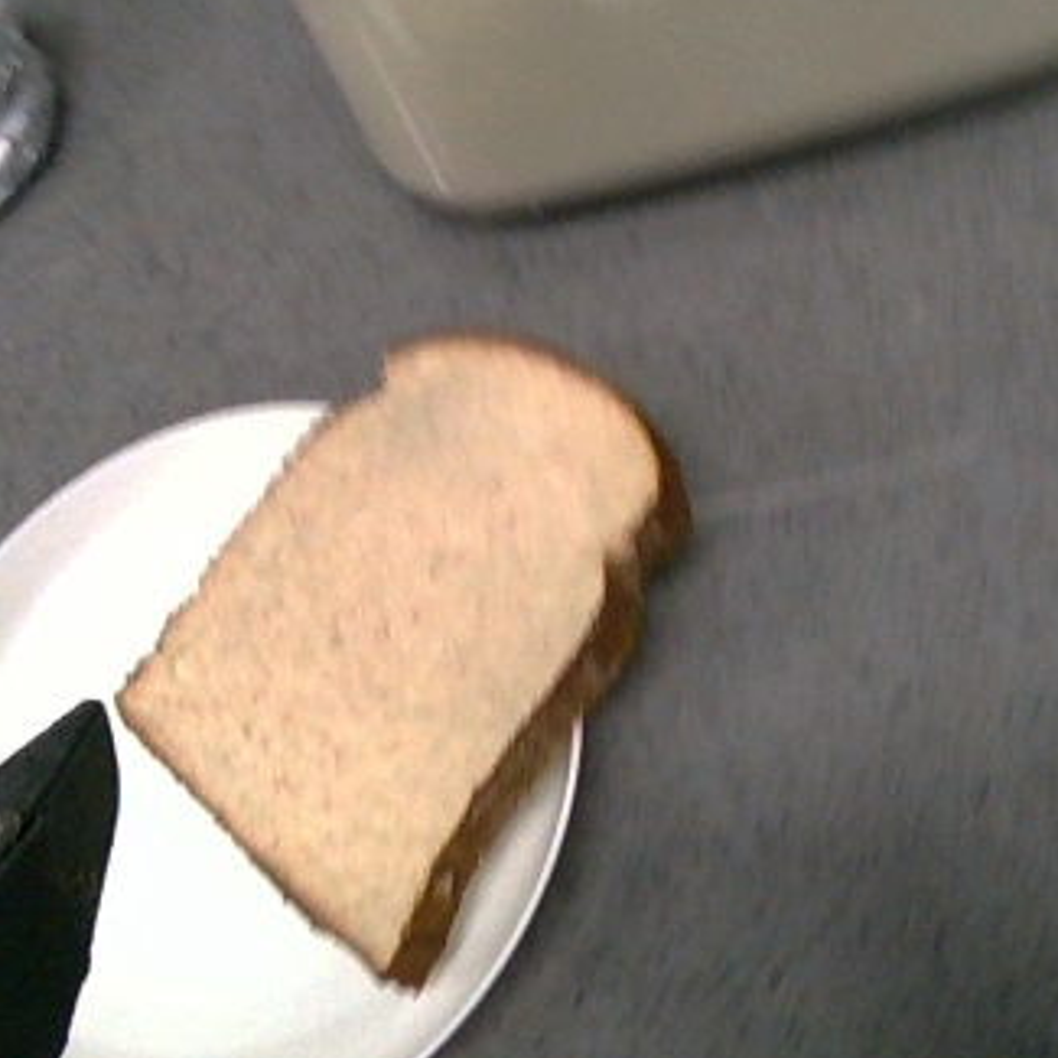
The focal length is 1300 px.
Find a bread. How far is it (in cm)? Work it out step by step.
Pixel: (405, 626)
Endpoints: (255, 862), (582, 371)
Span in pixels = √((582 - 255)² + (862 - 371)²) = 590 px
Actual span ≈ 13.3 cm
Distance from the camera = focal length × actual span / span in pixels = 1300 × 13.3 / 590 = 29.3 cm
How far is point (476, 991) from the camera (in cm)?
26.5
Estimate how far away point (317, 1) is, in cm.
32.0
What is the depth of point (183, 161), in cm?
45.0
